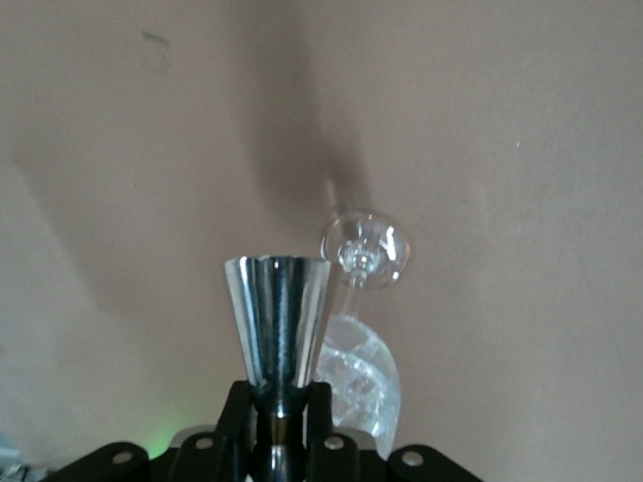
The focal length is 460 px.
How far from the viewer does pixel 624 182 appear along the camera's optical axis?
11.37 inches

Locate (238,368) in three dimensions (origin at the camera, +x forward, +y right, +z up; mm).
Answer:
(466, -85, -131)

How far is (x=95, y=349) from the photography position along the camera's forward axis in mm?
505

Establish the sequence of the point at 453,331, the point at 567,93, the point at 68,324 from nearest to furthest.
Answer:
the point at 567,93, the point at 453,331, the point at 68,324

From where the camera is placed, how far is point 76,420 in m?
0.601

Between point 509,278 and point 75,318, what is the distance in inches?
16.91

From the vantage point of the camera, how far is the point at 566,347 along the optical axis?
1.191 feet

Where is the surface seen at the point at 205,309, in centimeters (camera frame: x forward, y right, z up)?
(43.0, -11.0, -6.5)

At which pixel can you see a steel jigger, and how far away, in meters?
[275,325], 0.136 meters

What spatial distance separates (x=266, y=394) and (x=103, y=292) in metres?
0.370

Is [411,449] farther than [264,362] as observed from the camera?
No

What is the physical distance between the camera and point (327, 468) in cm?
10.4

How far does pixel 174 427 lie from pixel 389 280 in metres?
0.362

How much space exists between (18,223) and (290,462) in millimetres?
409

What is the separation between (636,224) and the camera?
0.987 ft

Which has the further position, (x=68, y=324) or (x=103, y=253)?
(x=68, y=324)

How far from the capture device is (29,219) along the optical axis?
41.8 centimetres

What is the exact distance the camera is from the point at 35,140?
1.210 feet
